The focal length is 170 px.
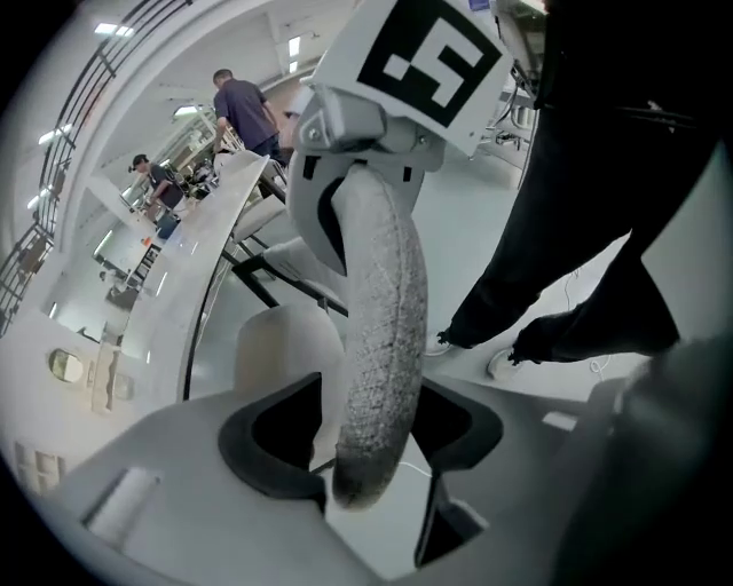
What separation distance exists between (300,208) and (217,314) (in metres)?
1.82

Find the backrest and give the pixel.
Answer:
(378, 322)

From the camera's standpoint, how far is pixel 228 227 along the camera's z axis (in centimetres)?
29.8

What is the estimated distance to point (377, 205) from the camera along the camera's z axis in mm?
90

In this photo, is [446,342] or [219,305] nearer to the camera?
[446,342]

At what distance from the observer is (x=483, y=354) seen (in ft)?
2.24

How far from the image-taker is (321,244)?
128 millimetres

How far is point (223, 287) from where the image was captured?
149.1 centimetres

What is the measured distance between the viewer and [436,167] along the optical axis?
11.8 centimetres

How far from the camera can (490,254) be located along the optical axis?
872 millimetres

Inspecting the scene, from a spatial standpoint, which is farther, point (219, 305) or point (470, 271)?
point (219, 305)

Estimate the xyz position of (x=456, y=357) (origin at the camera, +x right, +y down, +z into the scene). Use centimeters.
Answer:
(44.8, 31.4, 72.1)

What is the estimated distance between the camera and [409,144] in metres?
0.10

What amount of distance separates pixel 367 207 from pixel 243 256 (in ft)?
6.42

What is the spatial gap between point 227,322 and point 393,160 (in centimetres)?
166.2

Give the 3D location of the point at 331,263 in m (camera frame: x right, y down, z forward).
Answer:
(-0.024, -0.022, 0.136)

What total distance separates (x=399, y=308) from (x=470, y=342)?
67.8 centimetres

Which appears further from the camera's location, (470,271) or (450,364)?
(470,271)
